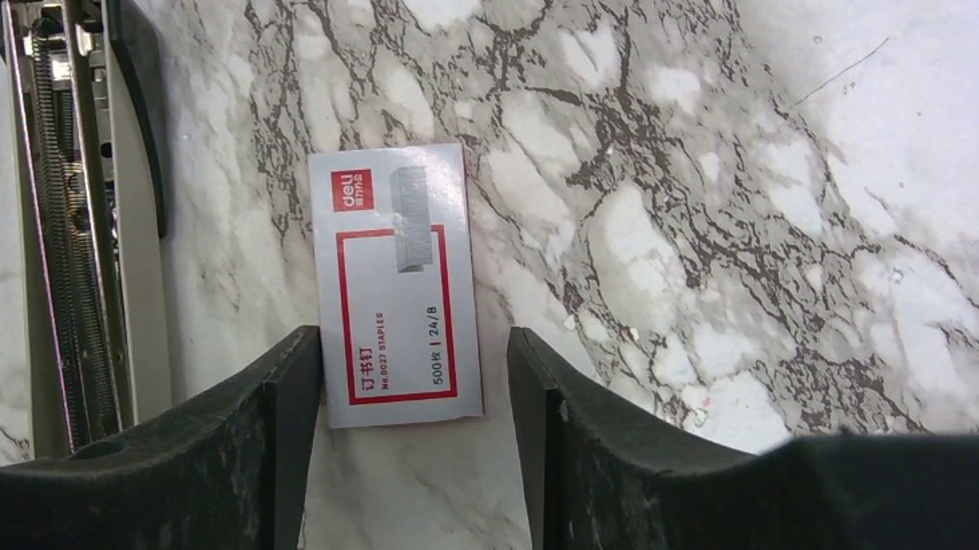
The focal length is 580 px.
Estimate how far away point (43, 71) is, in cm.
12.8
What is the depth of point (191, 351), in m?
0.154
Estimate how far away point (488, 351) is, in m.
0.155
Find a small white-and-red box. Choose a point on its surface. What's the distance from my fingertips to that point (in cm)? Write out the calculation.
Where the fingertips would meet: pixel (418, 339), depth ≈ 14.9 cm
Small white-and-red box: pixel (387, 192), depth ≈ 15.4 cm
Forward = object depth - fingertip depth = 15.4 - 14.9 = 0.5 cm
Right of the fingertips ≈ -0.9 cm
Down from the fingertips ≈ -3.8 cm
Total distance = sqrt(forward^2 + right^2 + down^2) = sqrt(0.5^2 + (-0.9)^2 + (-3.8)^2) = 3.9 cm
